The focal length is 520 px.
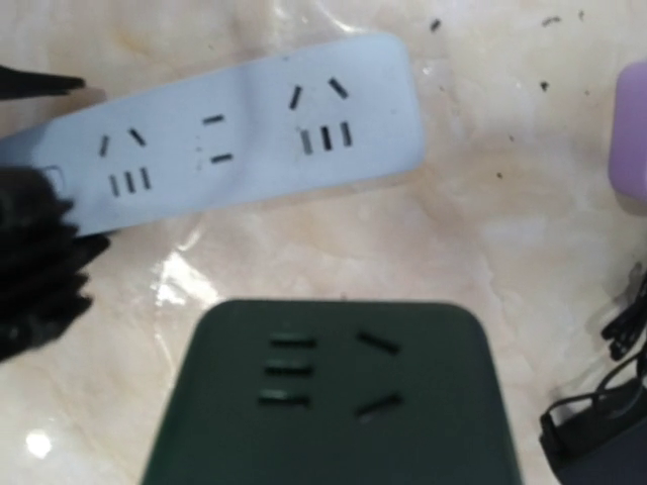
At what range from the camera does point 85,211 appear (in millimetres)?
179

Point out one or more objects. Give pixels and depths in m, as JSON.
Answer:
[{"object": "dark power strip", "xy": [329, 395], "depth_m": 0.074}]

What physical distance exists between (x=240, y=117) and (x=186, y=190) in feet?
0.103

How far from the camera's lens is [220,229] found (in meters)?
0.200

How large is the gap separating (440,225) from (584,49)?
8.3 centimetres

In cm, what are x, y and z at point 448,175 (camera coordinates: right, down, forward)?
(4.7, -2.4, 18.3)

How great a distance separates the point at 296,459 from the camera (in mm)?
64

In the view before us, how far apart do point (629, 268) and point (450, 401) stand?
0.147m

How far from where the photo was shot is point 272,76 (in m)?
0.157

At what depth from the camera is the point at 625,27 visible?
16.1 centimetres

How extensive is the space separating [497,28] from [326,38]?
61 millimetres

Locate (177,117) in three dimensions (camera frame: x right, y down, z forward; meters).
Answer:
(-0.047, -0.042, 0.166)

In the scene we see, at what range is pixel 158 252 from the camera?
8.13 inches

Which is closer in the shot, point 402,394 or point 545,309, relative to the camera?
point 402,394

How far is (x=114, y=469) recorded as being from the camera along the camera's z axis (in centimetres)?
23.7

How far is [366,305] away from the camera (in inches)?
3.63

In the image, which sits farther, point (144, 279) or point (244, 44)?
point (144, 279)

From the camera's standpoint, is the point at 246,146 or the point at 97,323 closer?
the point at 246,146
